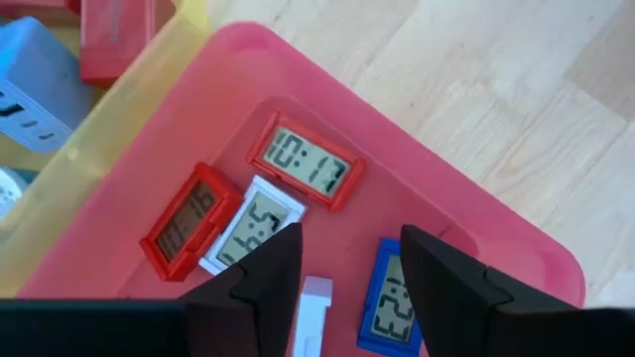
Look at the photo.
With x right, y down, z forward as the camera axes, give the position of the red clock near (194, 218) relative to the gripper's fingertips in metres. Answer: (-0.083, 0.002, 0.076)
